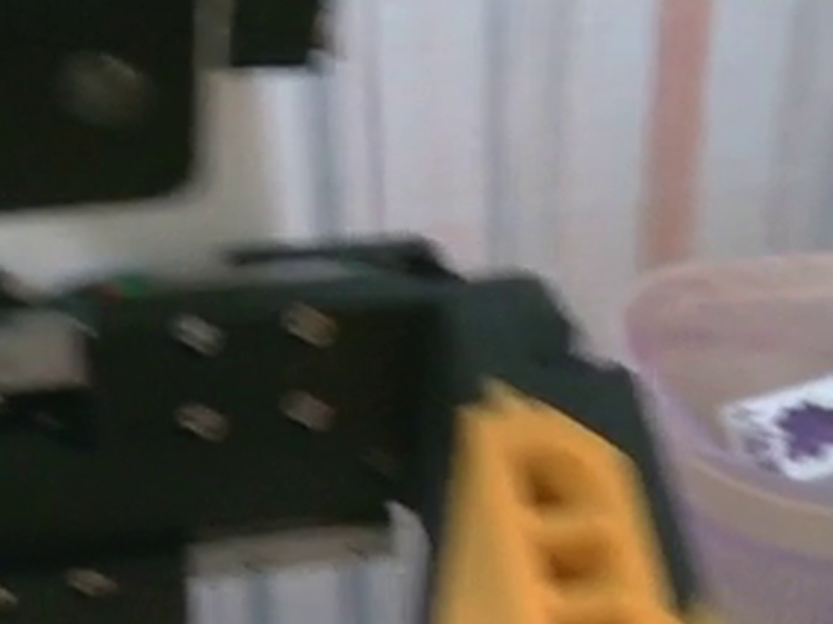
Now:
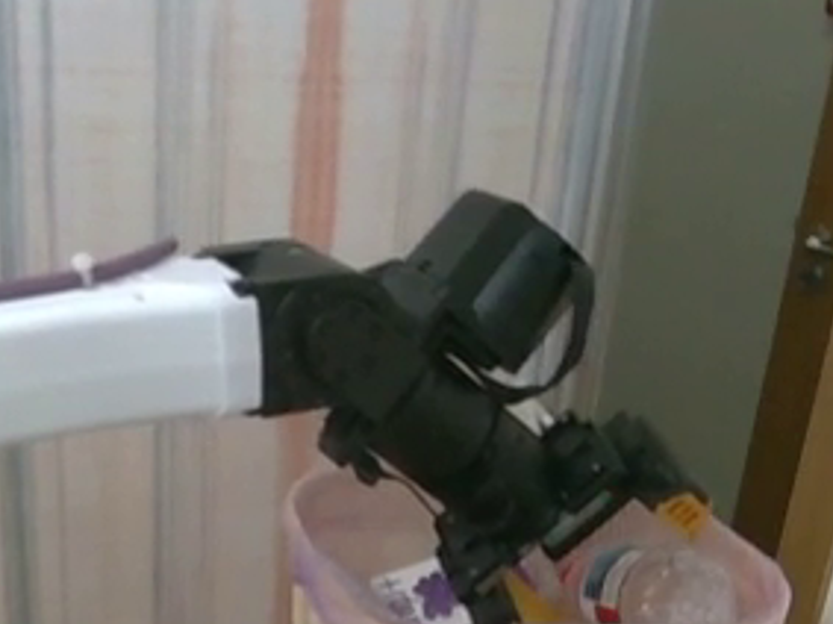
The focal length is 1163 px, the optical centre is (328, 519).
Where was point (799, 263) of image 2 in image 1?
out of view
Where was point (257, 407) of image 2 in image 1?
moved
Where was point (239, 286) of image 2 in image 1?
moved
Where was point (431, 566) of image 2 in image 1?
[805, 396]
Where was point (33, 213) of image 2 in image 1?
out of view
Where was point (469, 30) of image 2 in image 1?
out of view
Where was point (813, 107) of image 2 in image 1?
out of view
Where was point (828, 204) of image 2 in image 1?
out of view
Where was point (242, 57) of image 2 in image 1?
out of view
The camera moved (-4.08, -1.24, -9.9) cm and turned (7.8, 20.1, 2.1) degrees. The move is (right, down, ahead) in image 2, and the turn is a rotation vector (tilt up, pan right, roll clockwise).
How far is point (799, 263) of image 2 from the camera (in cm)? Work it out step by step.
Same point in image 1: out of view, so can't triangulate
Estimated depth ≈ 224.3 cm
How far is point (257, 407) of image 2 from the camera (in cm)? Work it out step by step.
Same point in image 1: it moved, so can't triangulate
Estimated depth ≈ 46.8 cm
